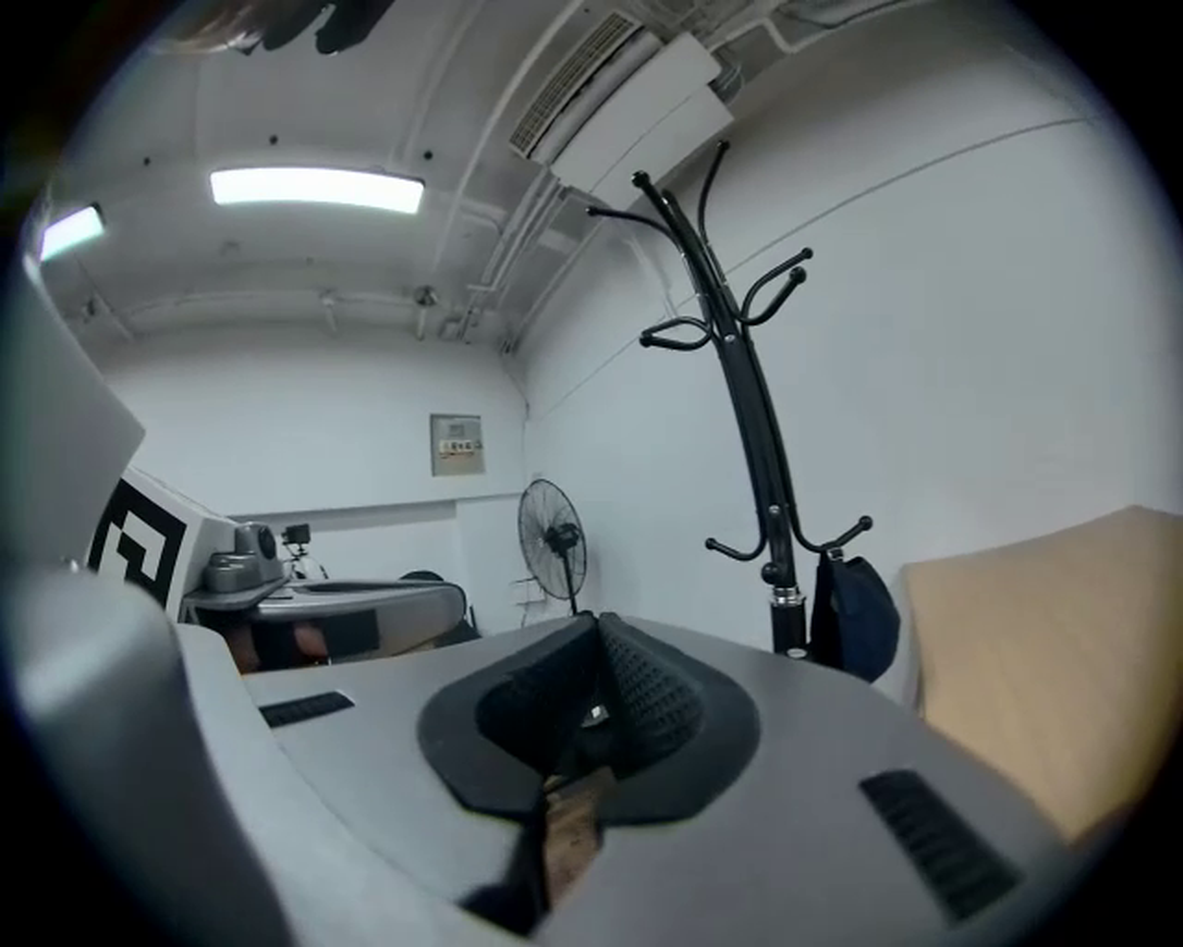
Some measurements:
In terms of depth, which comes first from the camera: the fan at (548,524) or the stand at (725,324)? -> the stand
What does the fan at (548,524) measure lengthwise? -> 879 mm
